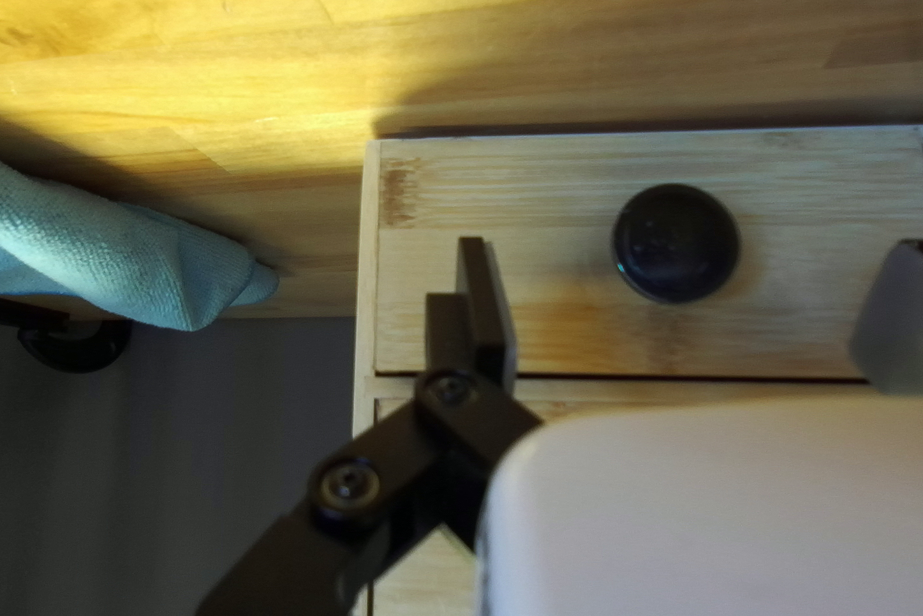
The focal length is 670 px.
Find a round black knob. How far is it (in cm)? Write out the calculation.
Pixel: (675, 242)
Endpoints: (612, 244), (740, 244)
Size in the image = 740 - 612 = 128 px
Physical size ≈ 3.3 cm
Distance from the camera = focal length · physical size / size in the image = 670 · 3.3 / 128 = 17.3 cm
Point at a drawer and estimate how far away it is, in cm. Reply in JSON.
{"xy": [539, 197], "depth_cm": 20.1}
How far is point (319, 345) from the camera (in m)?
0.677
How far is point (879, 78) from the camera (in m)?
0.182
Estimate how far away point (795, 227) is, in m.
0.191
